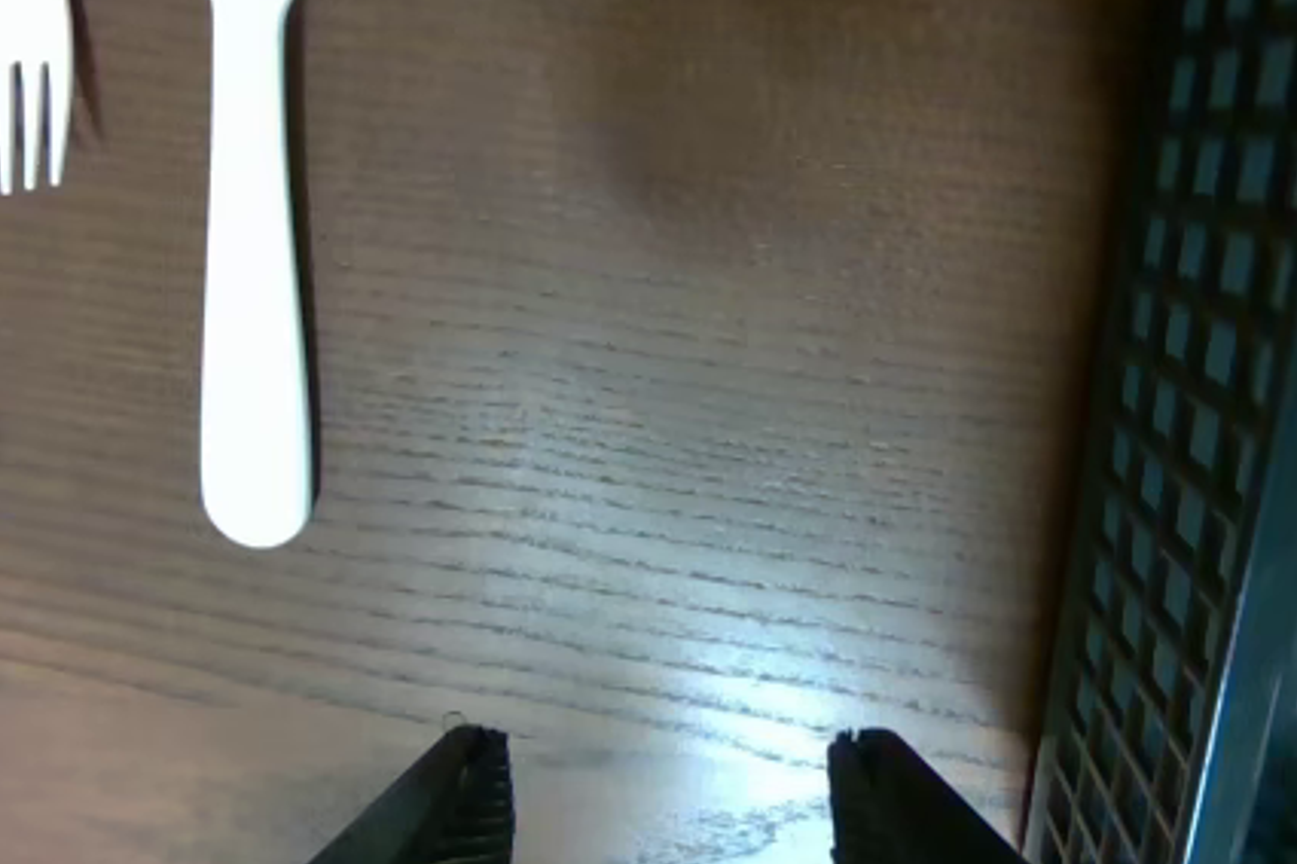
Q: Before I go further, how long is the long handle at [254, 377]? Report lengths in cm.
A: About 10.3cm.
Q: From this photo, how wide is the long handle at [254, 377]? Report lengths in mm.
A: About 17mm.
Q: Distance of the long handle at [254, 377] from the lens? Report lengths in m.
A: About 0.193m.
